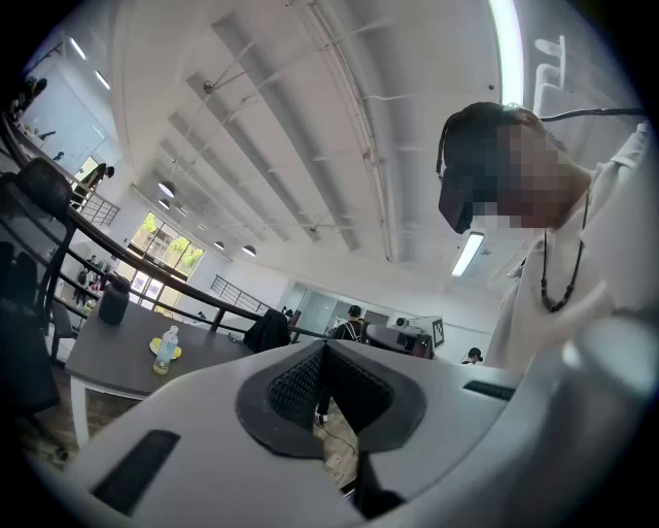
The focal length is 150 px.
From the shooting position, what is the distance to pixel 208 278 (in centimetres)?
517.9

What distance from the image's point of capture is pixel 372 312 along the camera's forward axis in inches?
158.61

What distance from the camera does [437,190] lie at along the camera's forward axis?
5.592 feet

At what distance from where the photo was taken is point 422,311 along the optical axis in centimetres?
287.5

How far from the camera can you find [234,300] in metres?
4.758

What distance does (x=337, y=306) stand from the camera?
485.2 cm

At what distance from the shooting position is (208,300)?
3.391ft

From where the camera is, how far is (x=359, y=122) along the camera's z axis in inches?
44.47

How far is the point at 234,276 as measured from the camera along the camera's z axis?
5.371 metres
